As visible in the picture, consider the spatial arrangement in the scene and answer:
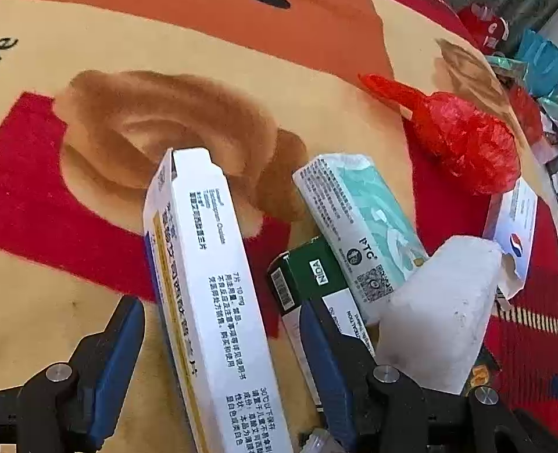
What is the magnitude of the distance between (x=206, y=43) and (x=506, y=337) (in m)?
0.281

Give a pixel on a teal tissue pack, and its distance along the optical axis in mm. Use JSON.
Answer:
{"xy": [365, 223], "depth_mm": 142}

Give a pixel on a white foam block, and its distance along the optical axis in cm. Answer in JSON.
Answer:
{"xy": [441, 305], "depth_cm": 10.1}

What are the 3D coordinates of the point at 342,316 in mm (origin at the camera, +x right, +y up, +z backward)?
(26, -36, -140)

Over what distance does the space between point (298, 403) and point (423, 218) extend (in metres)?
0.134

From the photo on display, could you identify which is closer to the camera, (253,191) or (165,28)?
(253,191)

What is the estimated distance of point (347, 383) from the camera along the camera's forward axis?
0.082 meters

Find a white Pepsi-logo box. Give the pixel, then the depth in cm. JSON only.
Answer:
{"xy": [517, 236], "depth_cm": 21.9}

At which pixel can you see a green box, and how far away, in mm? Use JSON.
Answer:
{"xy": [304, 278], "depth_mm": 143}

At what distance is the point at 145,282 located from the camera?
13.6cm

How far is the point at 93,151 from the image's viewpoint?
151 mm

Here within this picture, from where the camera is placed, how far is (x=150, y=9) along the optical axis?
0.691 feet

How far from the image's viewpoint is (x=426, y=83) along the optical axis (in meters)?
0.297

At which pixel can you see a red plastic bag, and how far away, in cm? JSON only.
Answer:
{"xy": [465, 136], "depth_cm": 20.4}

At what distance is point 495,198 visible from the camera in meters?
0.239

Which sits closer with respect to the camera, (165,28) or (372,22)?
(165,28)

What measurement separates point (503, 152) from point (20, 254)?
27.3 cm

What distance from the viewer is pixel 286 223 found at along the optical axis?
0.558 feet

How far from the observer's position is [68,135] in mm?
149

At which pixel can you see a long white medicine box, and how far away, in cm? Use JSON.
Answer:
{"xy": [220, 334], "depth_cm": 9.6}

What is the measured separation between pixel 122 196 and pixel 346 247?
0.098 m

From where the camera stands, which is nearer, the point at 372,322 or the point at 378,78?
the point at 372,322

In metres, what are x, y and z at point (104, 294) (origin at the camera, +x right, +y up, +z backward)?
(-0.068, -0.027, -0.127)
